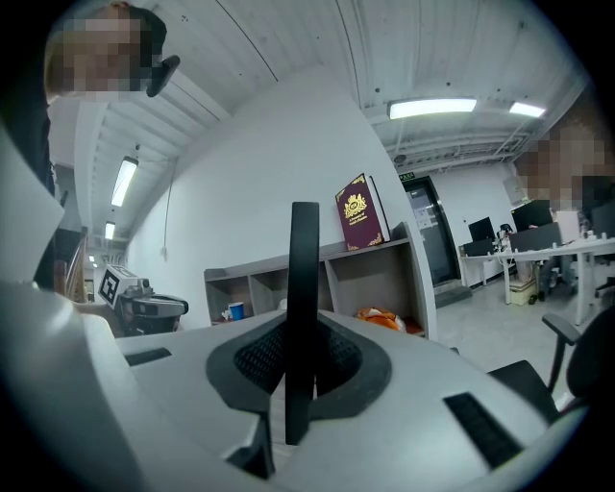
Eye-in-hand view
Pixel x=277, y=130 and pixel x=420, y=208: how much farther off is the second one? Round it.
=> 186 cm
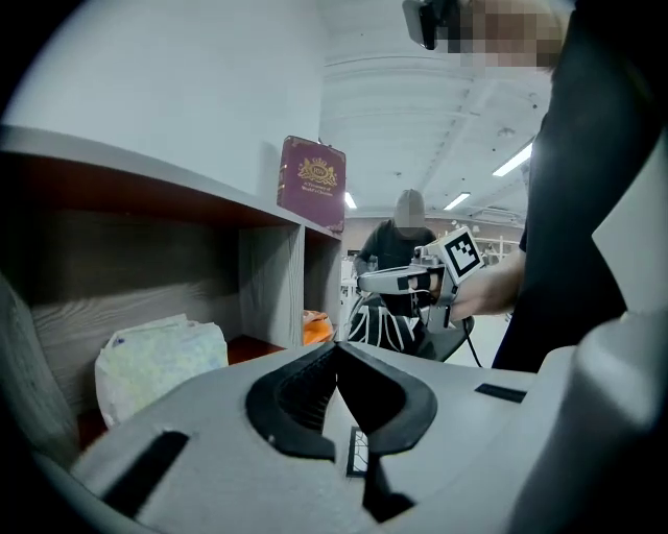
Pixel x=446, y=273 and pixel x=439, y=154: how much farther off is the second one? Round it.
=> 185 cm
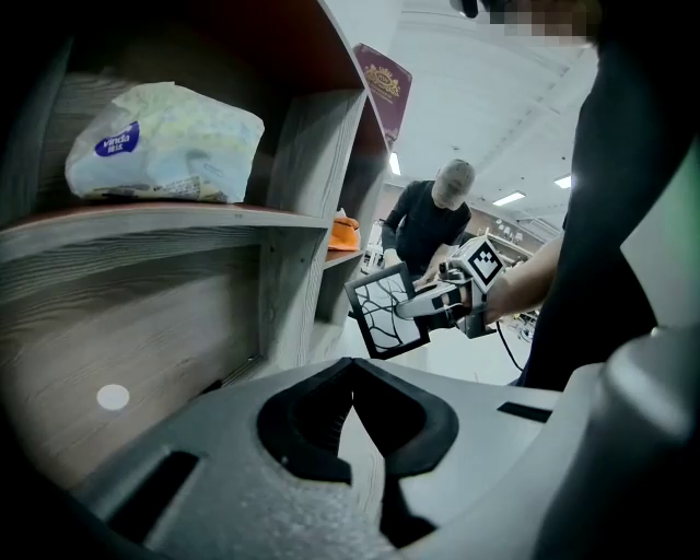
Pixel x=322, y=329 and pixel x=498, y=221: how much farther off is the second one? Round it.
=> 318 cm
